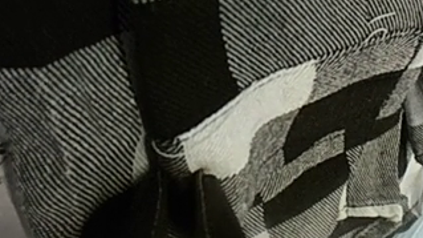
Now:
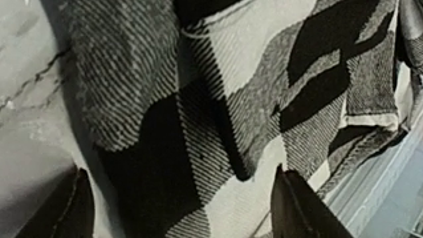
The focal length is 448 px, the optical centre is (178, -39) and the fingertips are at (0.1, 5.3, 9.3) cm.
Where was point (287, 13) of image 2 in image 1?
[273, 110]
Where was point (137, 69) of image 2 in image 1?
[72, 174]
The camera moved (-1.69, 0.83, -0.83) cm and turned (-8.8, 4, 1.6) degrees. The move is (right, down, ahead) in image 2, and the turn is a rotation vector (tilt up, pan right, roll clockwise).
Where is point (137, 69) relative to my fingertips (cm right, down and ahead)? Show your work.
Same point in image 1: (72, 174)
Lens distortion: too large to triangulate
Depth by eye: about 8.3 cm
Right of the camera = (x - centre x) * depth / focal length = (137 - 178) * 8.3 / 448 = -0.8 cm
Down from the camera = (y - centre y) * depth / focal length = (69 - (-39)) * 8.3 / 448 = 2.0 cm
From the fingertips = (right, down, depth) - fingertips = (-0.8, 2.0, 8.3) - (0.1, 5.3, 9.3) = (-0.9, -3.3, -1.0) cm
Between the fingers? no
